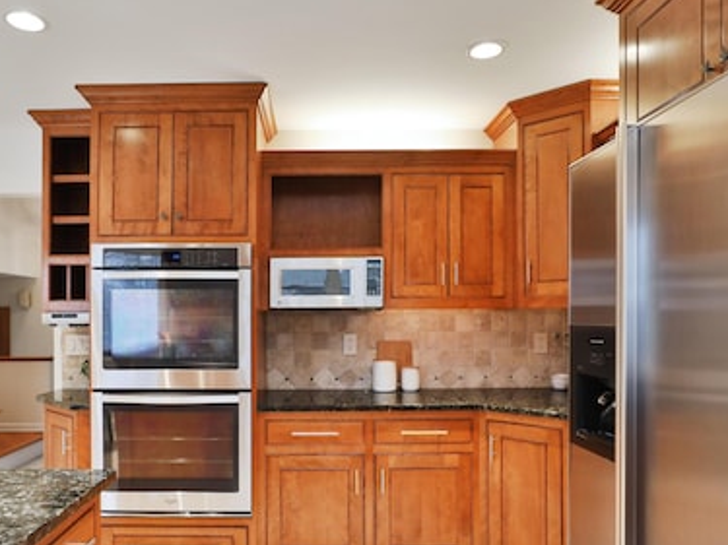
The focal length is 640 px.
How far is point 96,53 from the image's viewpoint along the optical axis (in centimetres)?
265

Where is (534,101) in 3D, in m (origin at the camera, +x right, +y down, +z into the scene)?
(0.85, -0.85, 3.35)

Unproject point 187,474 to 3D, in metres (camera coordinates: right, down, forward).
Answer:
(-0.86, 0.98, 2.96)

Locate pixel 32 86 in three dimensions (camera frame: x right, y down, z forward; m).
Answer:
(-1.61, -0.90, 3.02)

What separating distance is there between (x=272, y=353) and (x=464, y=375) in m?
1.15

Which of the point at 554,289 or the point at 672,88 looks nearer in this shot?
the point at 672,88

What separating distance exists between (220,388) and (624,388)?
1911mm

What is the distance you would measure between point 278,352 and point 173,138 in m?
1.37

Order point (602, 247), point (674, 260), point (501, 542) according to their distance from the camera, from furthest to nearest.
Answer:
point (501, 542) > point (602, 247) > point (674, 260)

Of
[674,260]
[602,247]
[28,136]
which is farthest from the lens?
[28,136]

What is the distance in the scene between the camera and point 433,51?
2779mm

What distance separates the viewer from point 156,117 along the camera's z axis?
10.1 ft

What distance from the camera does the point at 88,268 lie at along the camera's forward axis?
335 cm

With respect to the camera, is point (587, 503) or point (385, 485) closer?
point (587, 503)

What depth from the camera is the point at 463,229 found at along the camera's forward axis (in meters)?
3.53

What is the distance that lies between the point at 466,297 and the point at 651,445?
196 centimetres

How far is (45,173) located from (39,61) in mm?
799

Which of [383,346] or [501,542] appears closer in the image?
[501,542]

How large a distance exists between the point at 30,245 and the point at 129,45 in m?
6.77

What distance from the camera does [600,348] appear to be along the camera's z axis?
1884 mm

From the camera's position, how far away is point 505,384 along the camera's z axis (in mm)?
3820

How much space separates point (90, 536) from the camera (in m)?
1.53

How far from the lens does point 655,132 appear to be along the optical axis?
161cm
